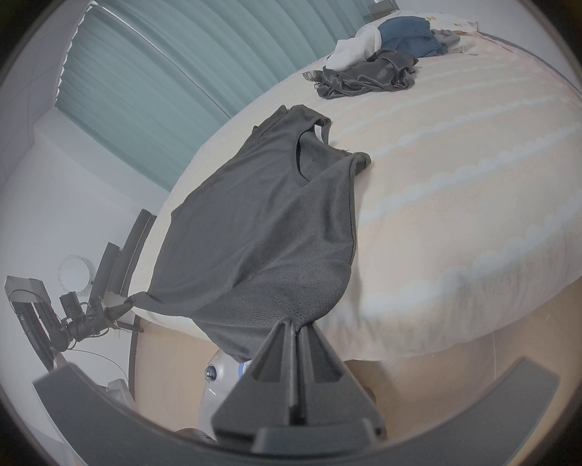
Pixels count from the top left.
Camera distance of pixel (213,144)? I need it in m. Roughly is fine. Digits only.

0.90

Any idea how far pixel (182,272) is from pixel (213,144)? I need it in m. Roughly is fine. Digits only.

0.93

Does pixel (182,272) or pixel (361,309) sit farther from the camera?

pixel (182,272)

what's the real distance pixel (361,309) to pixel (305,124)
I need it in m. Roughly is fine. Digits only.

0.32

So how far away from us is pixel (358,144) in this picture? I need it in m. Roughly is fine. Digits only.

0.19

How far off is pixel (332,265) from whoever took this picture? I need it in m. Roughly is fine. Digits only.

0.12

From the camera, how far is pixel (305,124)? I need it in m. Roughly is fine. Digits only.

0.28

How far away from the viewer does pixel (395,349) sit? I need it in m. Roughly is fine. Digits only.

0.10

